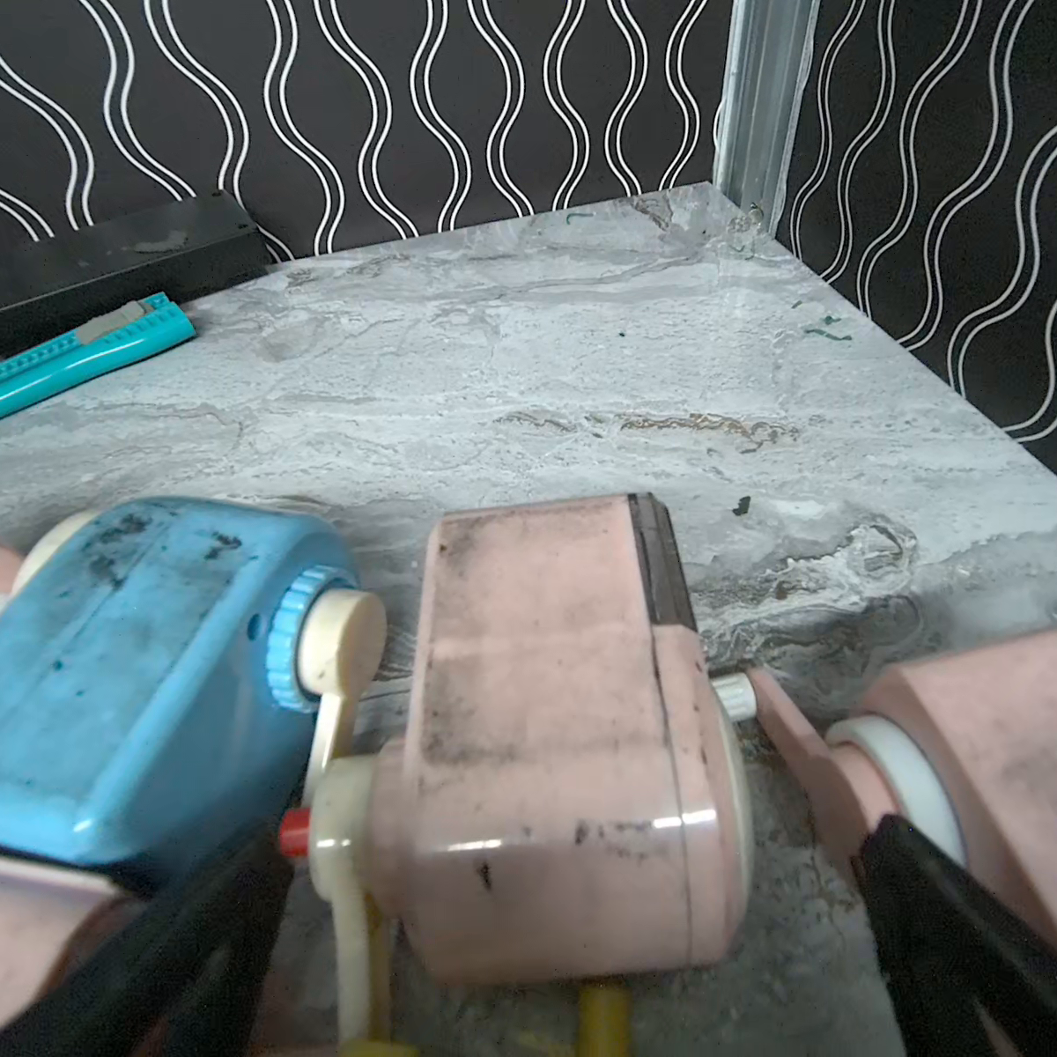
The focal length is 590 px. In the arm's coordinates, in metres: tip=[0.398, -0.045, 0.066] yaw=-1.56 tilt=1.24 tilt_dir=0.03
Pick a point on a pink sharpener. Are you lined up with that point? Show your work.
Pink sharpener: at (546, 685)
Where the gripper would land, going straight down: (588, 859)
Offset right in the image ~ -0.008 m
Offset up in the image ~ 0.025 m
Image right, in the arm's axes = (cos(yaw), sin(yaw)) = (cos(-1.56), sin(-1.56)) = (0.011, -1.000)
Image up, in the arm's axes = (-sin(yaw), cos(yaw)) = (1.000, 0.011)
Move = offset right * image right + offset up * image up = -0.008 * (0.011, -1.000) + 0.025 * (1.000, 0.011) = (0.025, 0.008) m
Goal = tip + move = (0.398, -0.045) + (0.025, 0.008) = (0.423, -0.037) m
Length of the move = sqrt(0.025**2 + 0.008**2) = 0.026 m
Lined up (within 0.02 m)? 0.026 >= 0.02, so no
